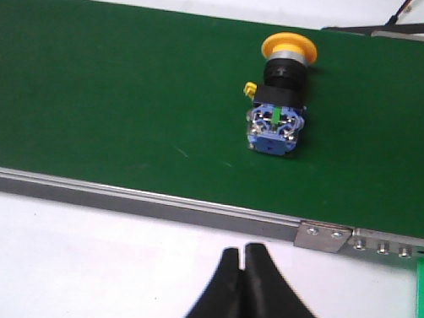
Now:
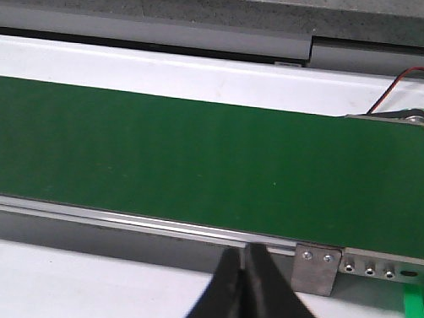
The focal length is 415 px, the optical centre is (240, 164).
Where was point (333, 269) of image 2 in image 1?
[341, 240]
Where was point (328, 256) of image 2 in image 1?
[336, 234]
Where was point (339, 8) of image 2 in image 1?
out of view
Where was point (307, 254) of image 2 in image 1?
[312, 230]
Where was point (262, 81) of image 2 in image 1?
out of view
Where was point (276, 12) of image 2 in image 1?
out of view
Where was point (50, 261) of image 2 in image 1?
[34, 214]
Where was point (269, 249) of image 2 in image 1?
[269, 222]
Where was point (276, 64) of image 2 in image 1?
out of view
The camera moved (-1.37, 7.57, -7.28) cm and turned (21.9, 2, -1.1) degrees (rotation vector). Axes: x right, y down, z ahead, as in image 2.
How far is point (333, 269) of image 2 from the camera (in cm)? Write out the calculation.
In image 1: (341, 240)
Lens distortion: small
Without the rotation = (341, 240) rotated by (-21.9, -2, 1.1) degrees = (337, 427)
Shift in y = 427 - 269 = 158 px
Pixels from centre = 427 - 164 = 263 px
Depth = (focal length × move down - pixels from centre × move ahead) / shift = (415 × 7.57 - 263 × (-7.28)) / 158 = (3141.55 - (-1914.64)) / 158 = 5056.19 / 158 = 32.0 cm
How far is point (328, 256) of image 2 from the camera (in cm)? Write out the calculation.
In image 1: (336, 234)
Lens distortion: small
Without the rotation = (336, 234) rotated by (-21.9, -2, 1.1) degrees = (331, 419)
Shift in y = 419 - 256 = 163 px
Pixels from centre = 419 - 164 = 255 px
Depth = (focal length × move down - pixels from centre × move ahead) / shift = (415 × 7.57 - 255 × (-7.28)) / 163 = (3141.55 - (-1856.4)) / 163 = 4997.95 / 163 = 30.7 cm
